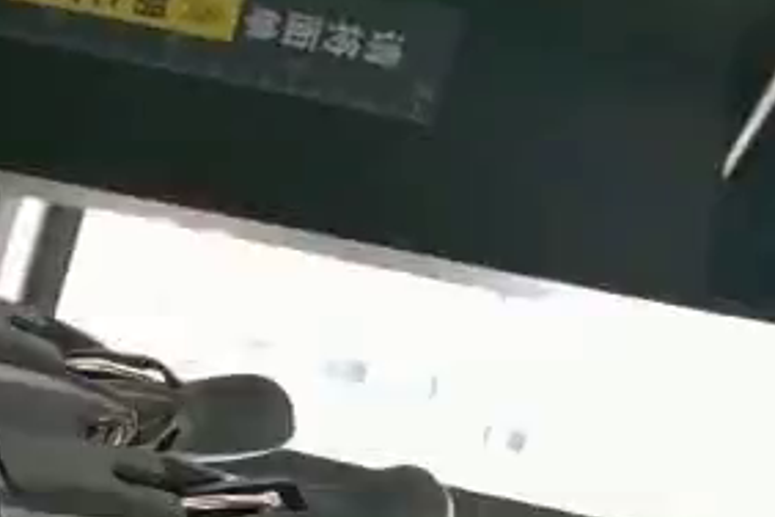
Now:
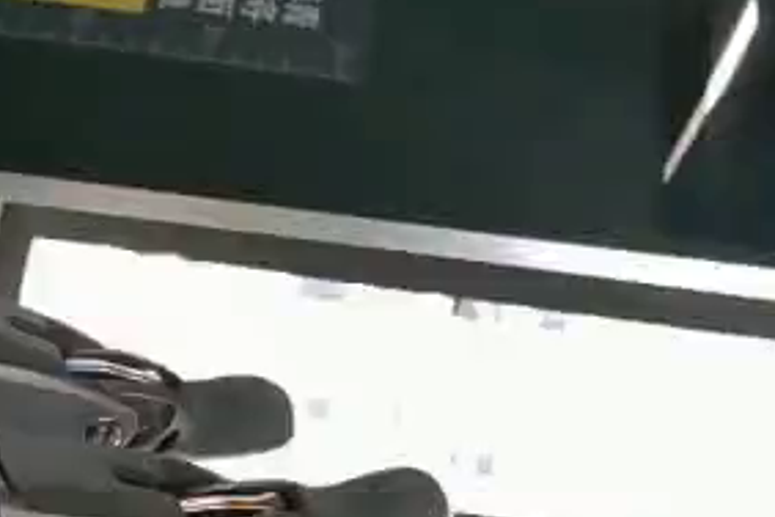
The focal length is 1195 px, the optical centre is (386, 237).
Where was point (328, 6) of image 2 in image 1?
[409, 46]
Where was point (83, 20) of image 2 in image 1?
[174, 45]
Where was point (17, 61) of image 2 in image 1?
[107, 81]
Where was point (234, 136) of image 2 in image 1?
[309, 167]
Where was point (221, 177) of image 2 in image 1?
[294, 206]
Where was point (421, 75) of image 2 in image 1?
[492, 120]
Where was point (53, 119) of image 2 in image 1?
[138, 139]
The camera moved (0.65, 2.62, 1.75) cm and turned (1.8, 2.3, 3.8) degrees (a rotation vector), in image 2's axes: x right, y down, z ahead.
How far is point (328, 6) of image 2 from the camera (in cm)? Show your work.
Match in image 1: (409, 46)
Lens distortion: small
With the camera's turn undone = (409, 46) rotated by (-1.8, -2.3, -3.8) degrees = (350, 85)
Shift in y = 85 - 6 = 79 px
Pixels from centre = 85 - 237 = -152 px
Depth = (focal length · move down - pixels from centre · move ahead) / shift = (1195 · 2.62 - (-152) · 1.75) / 79 = (3130.9 - (-266)) / 79 = 3396.9 / 79 = 43.0 cm
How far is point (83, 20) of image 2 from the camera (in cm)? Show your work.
Match in image 1: (174, 45)
Lens distortion: small
With the camera's turn undone = (174, 45) rotated by (-1.8, -2.3, -3.8) degrees = (114, 98)
Shift in y = 98 - 20 = 78 px
Pixels from centre = 98 - 237 = -139 px
Depth = (focal length · move down - pixels from centre · move ahead) / shift = (1195 · 2.62 - (-139) · 1.75) / 78 = (3130.9 - (-243.25)) / 78 = 3374.15 / 78 = 43.3 cm
